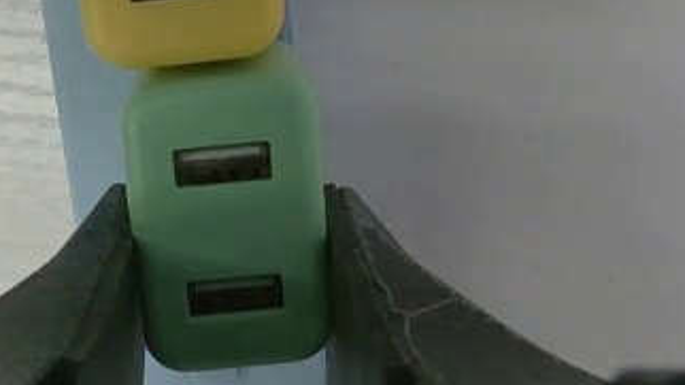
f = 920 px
Which half of the photo would you search to find the end green plug, right or left? Return JSON. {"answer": "left"}
To centre the end green plug by extending the frame, which side should I extend, left or right? Return JSON. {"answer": "left"}
